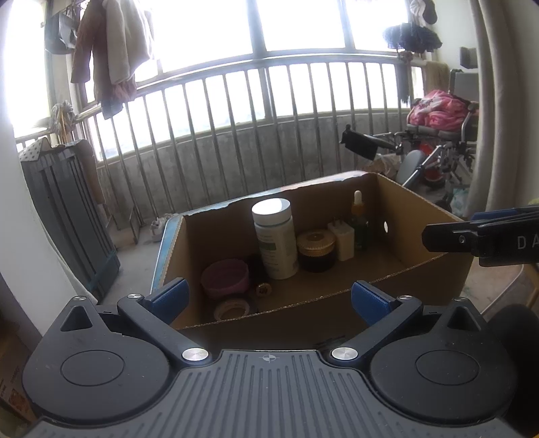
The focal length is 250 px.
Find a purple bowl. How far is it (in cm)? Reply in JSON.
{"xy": [225, 277], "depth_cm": 35.9}
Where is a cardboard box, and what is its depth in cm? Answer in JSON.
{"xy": [307, 311], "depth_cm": 17.6}
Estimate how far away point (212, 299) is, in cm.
33.5
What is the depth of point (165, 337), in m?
0.065
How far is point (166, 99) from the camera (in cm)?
151.1
